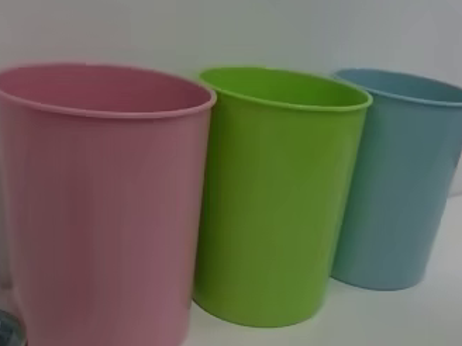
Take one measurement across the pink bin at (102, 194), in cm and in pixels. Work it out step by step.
Physical size ≈ 14.2 cm
Edges: (6, 209), (196, 232)
Apparent size = sqrt((196 - 6)^2 + (232 - 209)^2) = 191 px
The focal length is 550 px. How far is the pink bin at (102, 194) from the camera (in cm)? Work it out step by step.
Distance = focal length * physical size / apparent size = 550 * 14.2 / 191 = 40.9 cm
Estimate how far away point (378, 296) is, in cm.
62.6
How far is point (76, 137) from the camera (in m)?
0.35
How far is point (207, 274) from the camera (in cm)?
53.4
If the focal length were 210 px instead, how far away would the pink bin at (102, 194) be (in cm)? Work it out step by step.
Distance = focal length * physical size / apparent size = 210 * 14.2 / 191 = 15.6 cm
